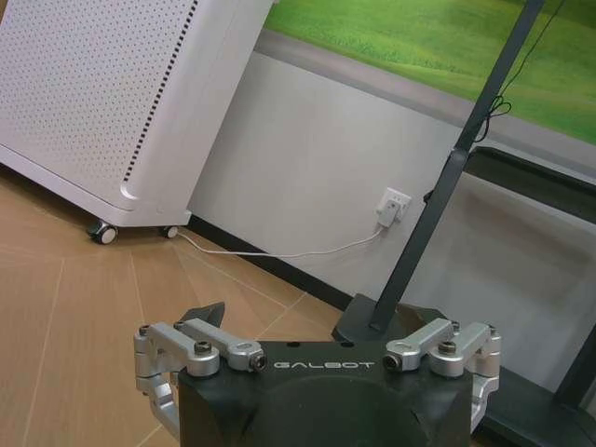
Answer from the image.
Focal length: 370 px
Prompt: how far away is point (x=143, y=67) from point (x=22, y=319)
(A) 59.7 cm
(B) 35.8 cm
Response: A

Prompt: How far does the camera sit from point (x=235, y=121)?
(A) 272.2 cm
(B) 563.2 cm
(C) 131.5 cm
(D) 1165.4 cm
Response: C

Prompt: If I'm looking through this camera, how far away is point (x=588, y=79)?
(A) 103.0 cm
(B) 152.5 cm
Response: A

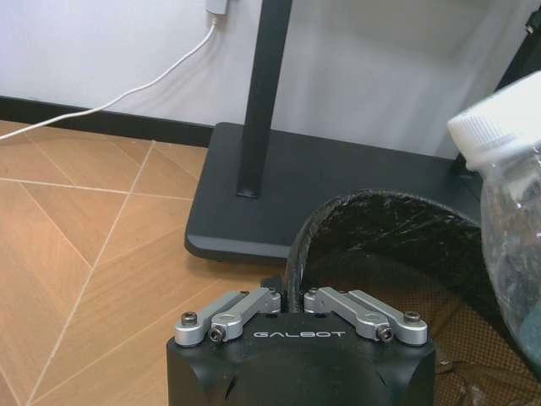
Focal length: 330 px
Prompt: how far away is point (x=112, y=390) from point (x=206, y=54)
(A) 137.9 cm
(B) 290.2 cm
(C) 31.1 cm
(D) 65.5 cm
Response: D

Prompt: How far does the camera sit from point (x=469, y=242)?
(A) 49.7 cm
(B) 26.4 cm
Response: B

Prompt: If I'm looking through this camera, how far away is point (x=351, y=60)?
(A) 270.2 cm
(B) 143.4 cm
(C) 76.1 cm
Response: C

